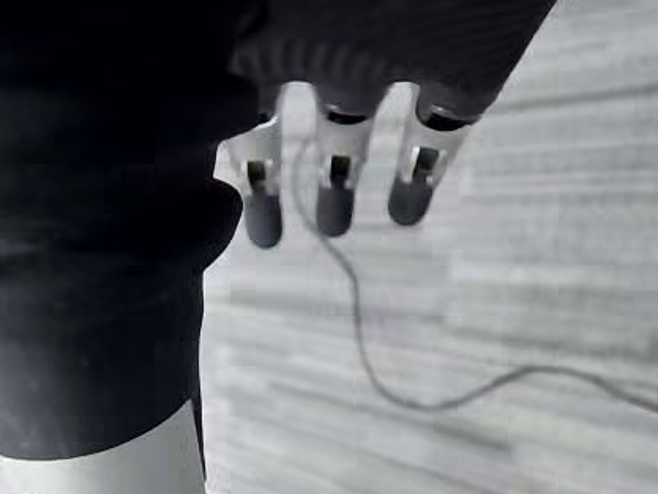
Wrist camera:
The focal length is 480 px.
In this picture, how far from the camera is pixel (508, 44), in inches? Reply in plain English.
The camera is 3.3 inches from pixel (508, 44).
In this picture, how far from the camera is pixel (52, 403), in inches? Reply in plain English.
The camera is 2.5 inches from pixel (52, 403).
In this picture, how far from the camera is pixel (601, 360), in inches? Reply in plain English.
The camera is 21.9 inches from pixel (601, 360).
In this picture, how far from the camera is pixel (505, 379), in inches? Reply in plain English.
The camera is 24.6 inches from pixel (505, 379).
